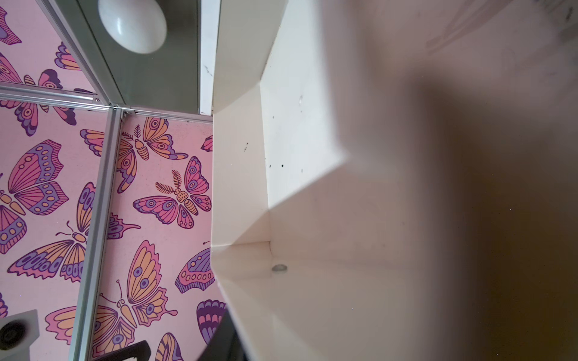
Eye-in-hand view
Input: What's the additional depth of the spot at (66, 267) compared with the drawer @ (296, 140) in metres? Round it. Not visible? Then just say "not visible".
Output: 0.34 m.
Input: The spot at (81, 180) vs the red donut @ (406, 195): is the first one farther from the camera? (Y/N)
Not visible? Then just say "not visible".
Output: not visible
